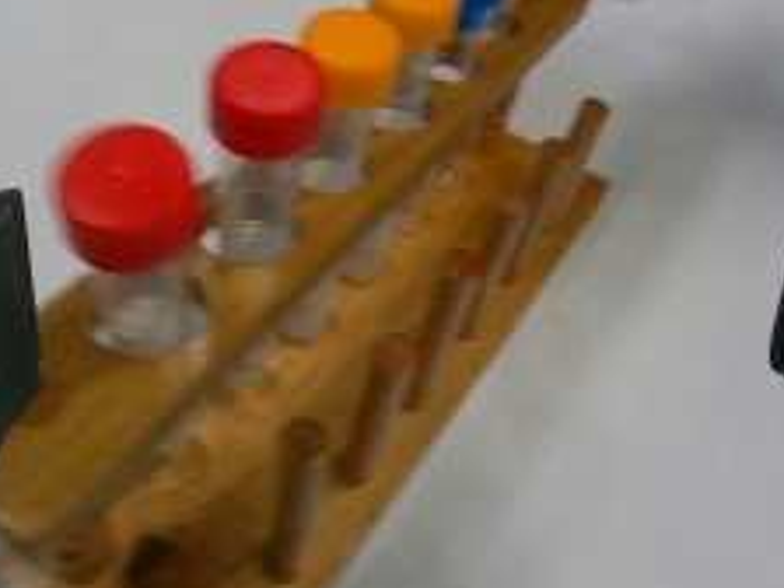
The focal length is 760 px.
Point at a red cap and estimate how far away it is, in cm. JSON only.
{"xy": [267, 75], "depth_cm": 13.2}
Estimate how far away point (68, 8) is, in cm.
38.1
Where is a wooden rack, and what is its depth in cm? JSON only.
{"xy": [169, 498], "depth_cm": 19.4}
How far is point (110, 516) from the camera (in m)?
0.189
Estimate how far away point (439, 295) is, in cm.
18.6
